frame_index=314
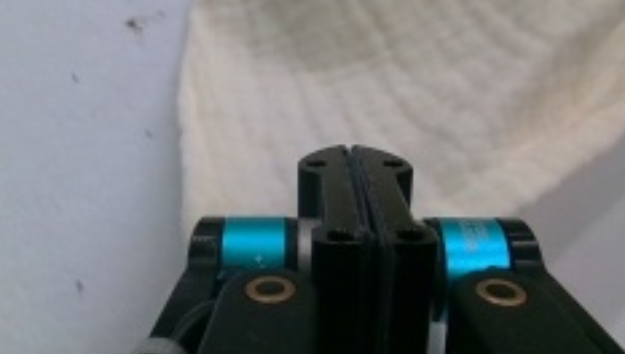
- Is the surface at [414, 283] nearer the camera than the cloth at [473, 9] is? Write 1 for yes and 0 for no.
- 1
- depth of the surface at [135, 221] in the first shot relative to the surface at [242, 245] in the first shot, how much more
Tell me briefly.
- Roughly 6.7 cm.
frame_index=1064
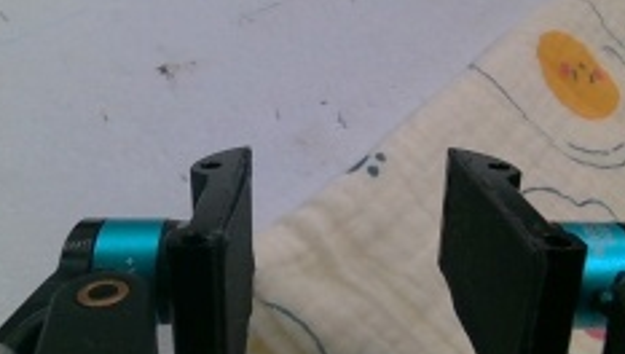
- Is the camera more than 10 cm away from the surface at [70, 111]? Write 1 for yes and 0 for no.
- 1
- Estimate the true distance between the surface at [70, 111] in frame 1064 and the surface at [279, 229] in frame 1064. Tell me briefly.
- Close to 7.2 cm.
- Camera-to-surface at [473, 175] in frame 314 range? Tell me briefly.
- Looks like 15.8 cm.
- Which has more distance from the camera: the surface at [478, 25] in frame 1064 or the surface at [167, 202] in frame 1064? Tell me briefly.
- I think the surface at [478, 25] in frame 1064.
